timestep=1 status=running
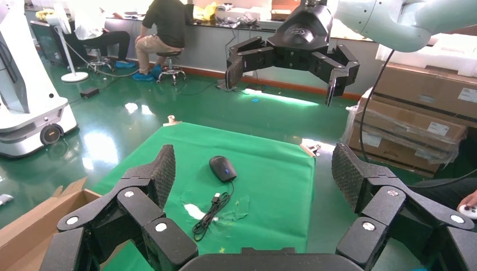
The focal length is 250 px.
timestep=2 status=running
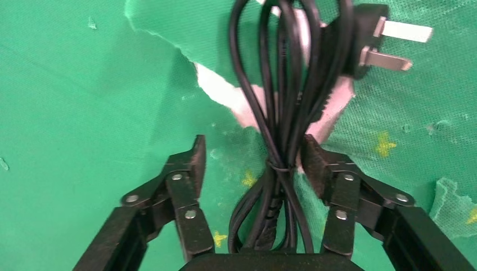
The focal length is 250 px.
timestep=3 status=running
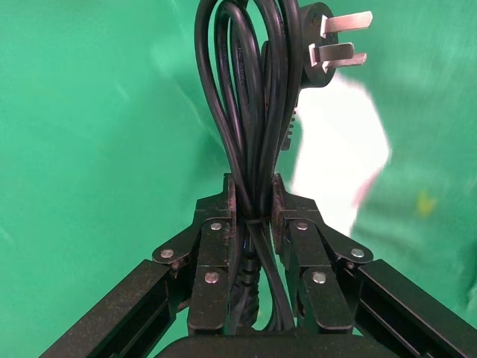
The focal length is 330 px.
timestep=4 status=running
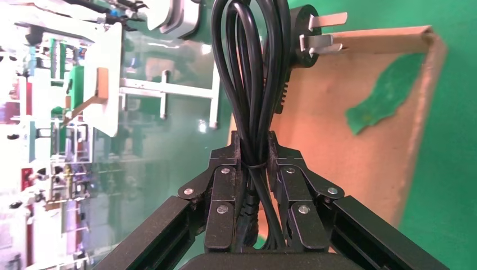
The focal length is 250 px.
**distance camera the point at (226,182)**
approx. 11 cm

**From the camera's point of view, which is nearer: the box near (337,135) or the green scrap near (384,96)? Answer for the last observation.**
the green scrap

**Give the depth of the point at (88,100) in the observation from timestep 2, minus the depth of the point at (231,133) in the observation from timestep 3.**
6 cm

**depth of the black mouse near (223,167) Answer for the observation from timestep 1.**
approx. 70 cm

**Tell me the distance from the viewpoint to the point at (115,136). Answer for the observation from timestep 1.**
approx. 200 cm

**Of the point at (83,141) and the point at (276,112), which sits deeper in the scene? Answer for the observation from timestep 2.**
the point at (83,141)

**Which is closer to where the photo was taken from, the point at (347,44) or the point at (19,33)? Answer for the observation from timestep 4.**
the point at (347,44)

